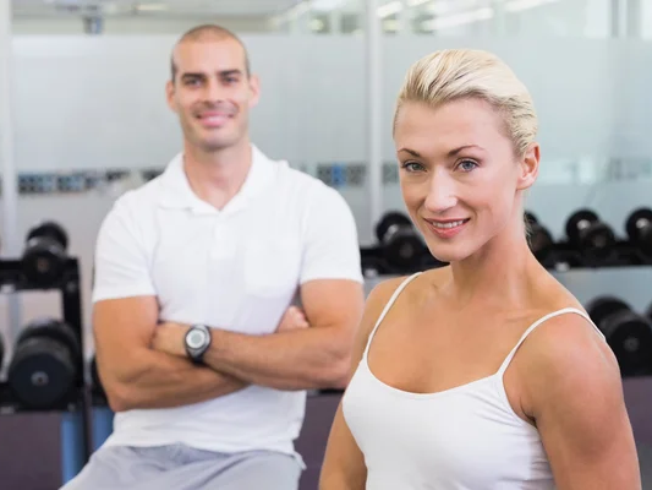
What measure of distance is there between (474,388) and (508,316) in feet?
0.30

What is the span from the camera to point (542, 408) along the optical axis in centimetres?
97

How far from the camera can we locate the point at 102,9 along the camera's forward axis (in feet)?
15.1

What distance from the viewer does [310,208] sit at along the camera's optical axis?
1.91 m

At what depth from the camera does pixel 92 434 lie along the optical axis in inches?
129

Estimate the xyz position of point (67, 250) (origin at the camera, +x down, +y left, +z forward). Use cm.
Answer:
(2, 112, 420)

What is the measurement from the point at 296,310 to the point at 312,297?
4 cm

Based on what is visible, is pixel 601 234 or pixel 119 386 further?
pixel 601 234

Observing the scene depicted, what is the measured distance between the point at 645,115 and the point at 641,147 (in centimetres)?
16

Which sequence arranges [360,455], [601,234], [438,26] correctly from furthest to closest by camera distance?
1. [438,26]
2. [601,234]
3. [360,455]

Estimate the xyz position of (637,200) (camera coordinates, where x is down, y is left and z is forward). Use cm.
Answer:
(-22, -157, 492)

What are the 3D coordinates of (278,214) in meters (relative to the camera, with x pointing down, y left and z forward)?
(-0.06, 0.09, 1.90)

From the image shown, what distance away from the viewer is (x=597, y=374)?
951mm

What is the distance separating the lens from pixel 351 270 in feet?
6.28

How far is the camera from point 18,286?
344 centimetres

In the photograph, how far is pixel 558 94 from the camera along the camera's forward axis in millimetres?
4769

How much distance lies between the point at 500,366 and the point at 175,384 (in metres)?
0.91

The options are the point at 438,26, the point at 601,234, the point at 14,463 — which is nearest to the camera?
the point at 14,463

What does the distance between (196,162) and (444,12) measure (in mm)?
3071

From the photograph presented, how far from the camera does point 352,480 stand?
4.06ft

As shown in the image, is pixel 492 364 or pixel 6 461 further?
pixel 6 461

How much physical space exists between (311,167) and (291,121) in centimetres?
23

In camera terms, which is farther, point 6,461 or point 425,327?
point 6,461
